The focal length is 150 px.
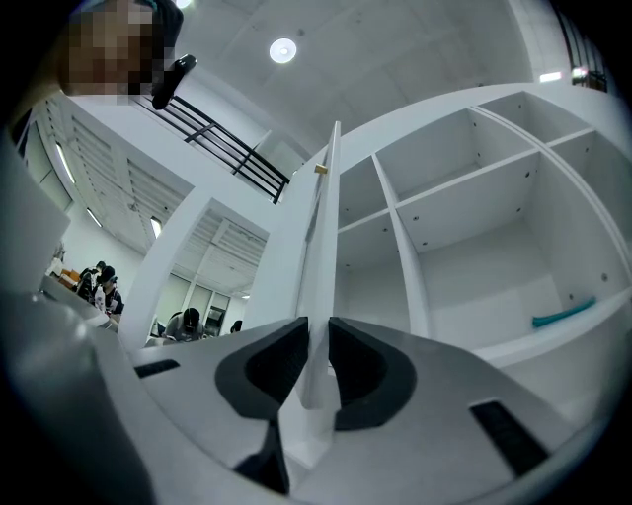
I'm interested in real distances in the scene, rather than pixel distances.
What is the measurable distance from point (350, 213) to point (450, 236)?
0.470 metres

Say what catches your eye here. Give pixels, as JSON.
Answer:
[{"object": "small gold knob", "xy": [321, 169]}]

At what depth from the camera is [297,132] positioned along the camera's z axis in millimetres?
3152

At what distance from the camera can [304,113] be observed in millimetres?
2897

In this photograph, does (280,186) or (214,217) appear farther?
(280,186)

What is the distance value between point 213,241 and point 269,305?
2012 millimetres

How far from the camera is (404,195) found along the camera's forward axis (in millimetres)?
569

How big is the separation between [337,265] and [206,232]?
96.07 inches

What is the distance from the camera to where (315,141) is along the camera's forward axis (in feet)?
11.508

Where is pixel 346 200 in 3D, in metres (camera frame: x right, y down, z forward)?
(0.128, -0.222, 0.673)

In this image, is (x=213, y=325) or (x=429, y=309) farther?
(x=213, y=325)

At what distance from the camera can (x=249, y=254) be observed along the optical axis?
269.2cm

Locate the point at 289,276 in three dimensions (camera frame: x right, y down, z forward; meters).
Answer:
(-0.200, 0.197, 1.010)

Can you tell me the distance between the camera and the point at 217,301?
17.979 ft

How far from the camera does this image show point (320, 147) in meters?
3.607

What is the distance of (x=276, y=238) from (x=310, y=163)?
1.378 meters

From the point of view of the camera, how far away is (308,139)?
3.351 metres

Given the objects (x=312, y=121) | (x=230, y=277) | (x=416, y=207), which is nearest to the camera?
(x=416, y=207)
